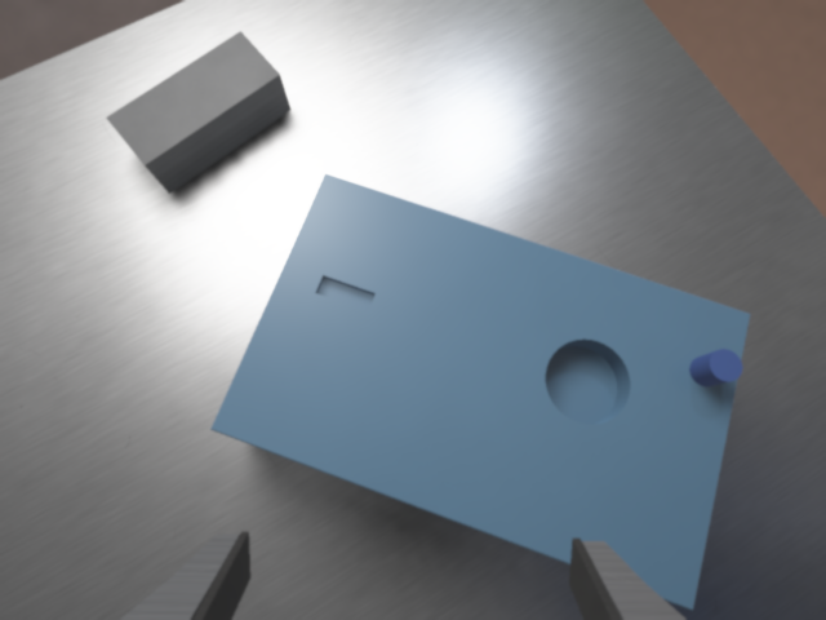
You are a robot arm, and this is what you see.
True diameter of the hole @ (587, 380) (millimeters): 35 mm
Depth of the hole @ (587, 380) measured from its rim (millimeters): 14 mm
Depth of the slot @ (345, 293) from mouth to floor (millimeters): 3 mm
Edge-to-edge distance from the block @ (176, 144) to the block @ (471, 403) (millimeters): 72 mm
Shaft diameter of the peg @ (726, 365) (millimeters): 13 mm
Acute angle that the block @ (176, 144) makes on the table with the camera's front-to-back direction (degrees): 46 degrees
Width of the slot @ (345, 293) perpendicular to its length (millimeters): 8 mm
